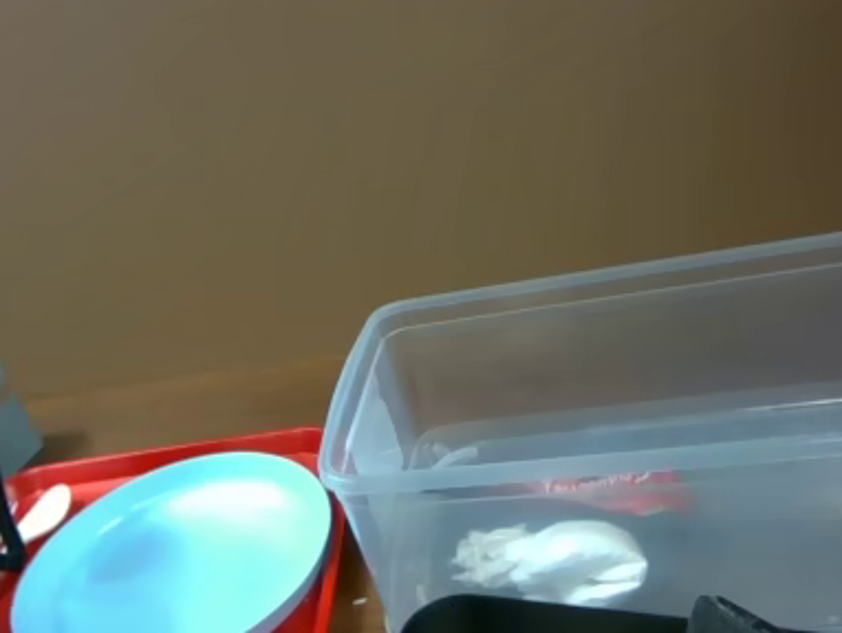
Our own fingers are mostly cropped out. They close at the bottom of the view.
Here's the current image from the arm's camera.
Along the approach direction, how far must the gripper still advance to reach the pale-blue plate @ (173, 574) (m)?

0.250 metres.

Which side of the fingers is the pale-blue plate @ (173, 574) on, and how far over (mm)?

Left by 97 millimetres.

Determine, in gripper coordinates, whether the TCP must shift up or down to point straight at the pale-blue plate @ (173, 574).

Down.

